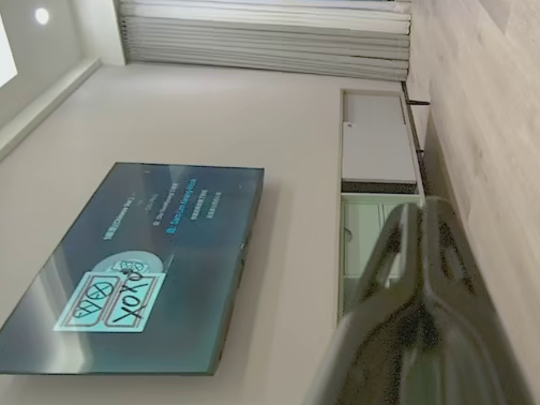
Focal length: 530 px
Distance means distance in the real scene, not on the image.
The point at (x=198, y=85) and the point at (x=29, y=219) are 1.6 m apart.
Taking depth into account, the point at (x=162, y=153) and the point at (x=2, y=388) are 1.5 m apart.
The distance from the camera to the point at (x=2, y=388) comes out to 2.1 m.
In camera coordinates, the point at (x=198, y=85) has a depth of 4.0 m.
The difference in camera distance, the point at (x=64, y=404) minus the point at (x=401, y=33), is -1.8 m.
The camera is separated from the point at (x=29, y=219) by 2.9 m.
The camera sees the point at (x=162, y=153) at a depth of 3.3 m.
